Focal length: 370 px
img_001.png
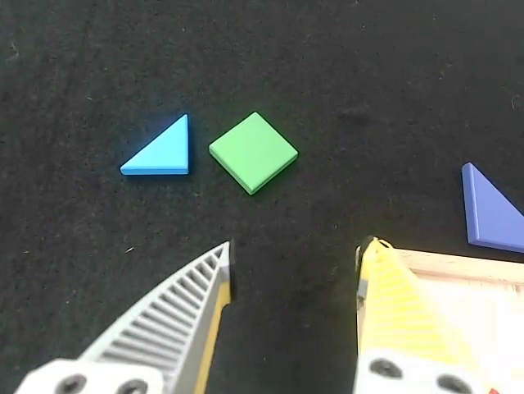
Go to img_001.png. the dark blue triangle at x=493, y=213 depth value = 20.2 centimeters.
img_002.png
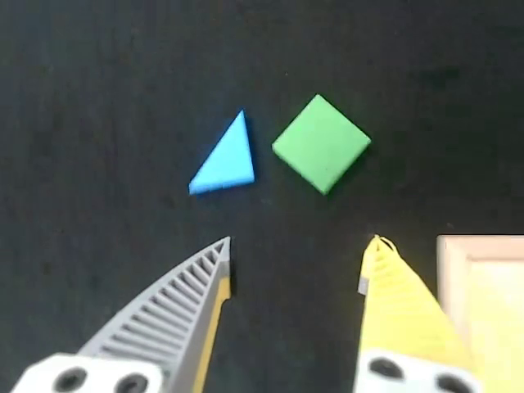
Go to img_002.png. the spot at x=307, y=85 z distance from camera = 18.7 centimeters.
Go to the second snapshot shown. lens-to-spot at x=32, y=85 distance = 20.1 centimeters.
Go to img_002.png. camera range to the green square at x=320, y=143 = 17.9 centimeters.
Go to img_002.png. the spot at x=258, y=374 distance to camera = 19.3 centimeters.
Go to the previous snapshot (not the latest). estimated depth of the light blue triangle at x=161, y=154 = 19.4 centimeters.
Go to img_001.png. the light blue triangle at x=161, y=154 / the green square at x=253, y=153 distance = 4.8 centimeters.
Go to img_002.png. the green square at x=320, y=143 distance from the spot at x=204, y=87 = 6.6 centimeters.
